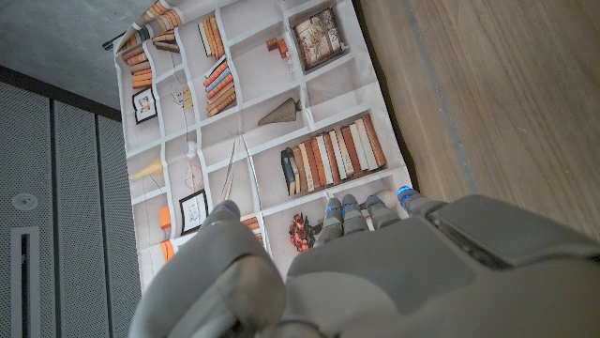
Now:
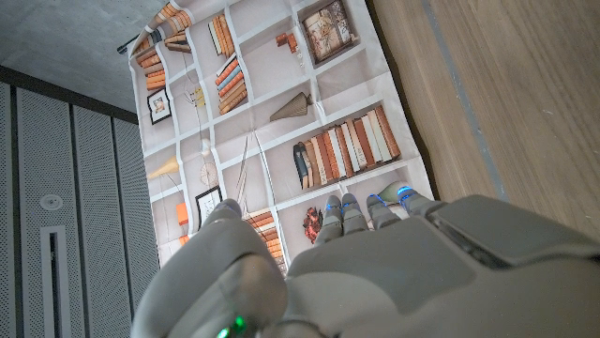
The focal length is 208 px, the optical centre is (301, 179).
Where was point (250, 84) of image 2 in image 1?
[240, 87]
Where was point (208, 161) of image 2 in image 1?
[194, 164]
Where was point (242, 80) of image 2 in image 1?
[231, 83]
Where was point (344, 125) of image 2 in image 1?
[332, 132]
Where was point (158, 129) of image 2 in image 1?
[143, 129]
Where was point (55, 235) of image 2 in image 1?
[28, 236]
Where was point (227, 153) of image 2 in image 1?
[213, 156]
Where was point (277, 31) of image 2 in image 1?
[267, 36]
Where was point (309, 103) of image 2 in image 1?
[298, 109]
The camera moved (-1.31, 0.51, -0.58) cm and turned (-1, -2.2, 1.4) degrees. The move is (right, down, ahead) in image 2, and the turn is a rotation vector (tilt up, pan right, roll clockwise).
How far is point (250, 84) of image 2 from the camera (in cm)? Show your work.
Match in image 1: (240, 87)
Lens distortion: small, but non-square pixels can throw off triangulation
Depth by eye ≈ 66.3 cm
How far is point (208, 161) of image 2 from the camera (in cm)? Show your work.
Match in image 1: (194, 164)
Lens distortion: small
Corrected for the turn = (194, 164) rotated by (1, 2.2, -1.4) degrees = (203, 163)
Disparity in x = 203 - 208 = -5 px, too small to triangulate
Depth by eye ≈ 66.9 cm
